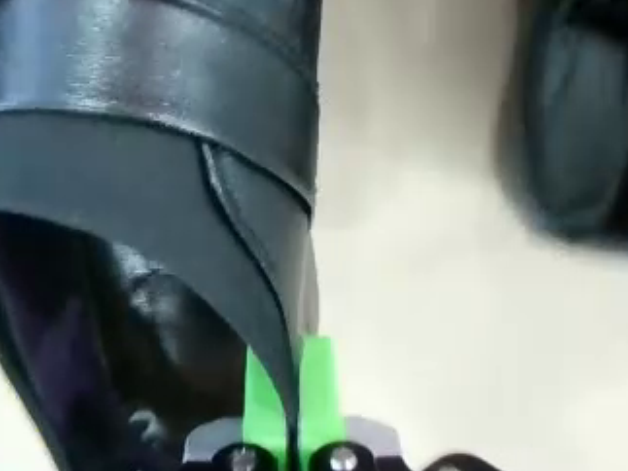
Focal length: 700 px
(1) Compared with point (x=244, y=290), is point (x=440, y=28) farther from the camera? Format: JSON
Solution: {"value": true}
(2) Give the 3D distance separating point (x=607, y=78) and point (x=345, y=133). Report lengths in centimeters. Format: JSON
Solution: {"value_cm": 12.7}
(3) is point (x=627, y=30) nearer to camera compared to point (x=345, y=133)
Format: JSON
Solution: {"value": true}
